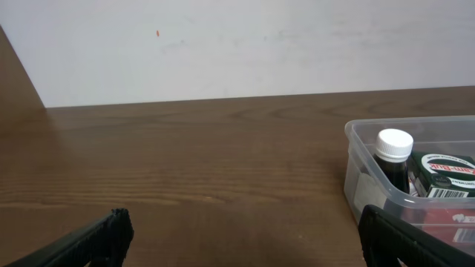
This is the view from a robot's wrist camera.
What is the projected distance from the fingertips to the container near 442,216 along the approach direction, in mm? Roughly 75 mm.
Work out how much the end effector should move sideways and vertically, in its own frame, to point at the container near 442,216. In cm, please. 16.7 cm to the right, then 7.4 cm down.
